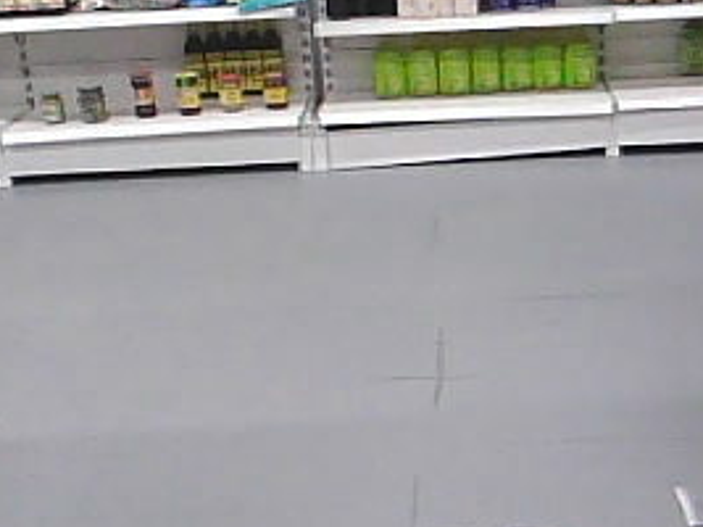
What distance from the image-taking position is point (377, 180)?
12.515ft

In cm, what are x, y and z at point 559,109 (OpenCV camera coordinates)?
(61.7, -46.1, 384.9)

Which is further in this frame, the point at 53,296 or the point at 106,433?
the point at 53,296

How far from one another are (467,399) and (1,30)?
2.171 meters

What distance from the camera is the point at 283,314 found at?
2858mm

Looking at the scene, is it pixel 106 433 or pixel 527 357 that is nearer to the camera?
pixel 106 433

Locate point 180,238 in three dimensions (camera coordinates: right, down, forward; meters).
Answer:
(-0.441, -0.064, 3.422)

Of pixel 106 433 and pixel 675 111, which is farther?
pixel 675 111

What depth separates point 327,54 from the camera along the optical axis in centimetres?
415.2

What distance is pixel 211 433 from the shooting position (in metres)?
2.330

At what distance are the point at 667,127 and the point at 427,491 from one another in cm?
210.2

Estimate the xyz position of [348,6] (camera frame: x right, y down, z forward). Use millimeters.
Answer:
(-7, -773, 3959)

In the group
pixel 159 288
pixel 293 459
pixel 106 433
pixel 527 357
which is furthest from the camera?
pixel 159 288

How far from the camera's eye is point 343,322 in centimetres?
277.9

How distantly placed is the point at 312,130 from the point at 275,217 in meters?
0.455

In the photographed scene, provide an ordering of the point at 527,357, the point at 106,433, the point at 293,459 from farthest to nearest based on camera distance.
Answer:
the point at 527,357 → the point at 106,433 → the point at 293,459

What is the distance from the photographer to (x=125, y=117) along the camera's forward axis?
4092 millimetres

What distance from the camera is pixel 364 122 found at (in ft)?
12.802

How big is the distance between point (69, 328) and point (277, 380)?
0.585 metres

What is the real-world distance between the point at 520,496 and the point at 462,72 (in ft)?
7.213

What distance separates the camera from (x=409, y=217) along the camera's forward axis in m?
3.464

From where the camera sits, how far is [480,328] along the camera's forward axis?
268.4 cm

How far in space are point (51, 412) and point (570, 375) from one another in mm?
968
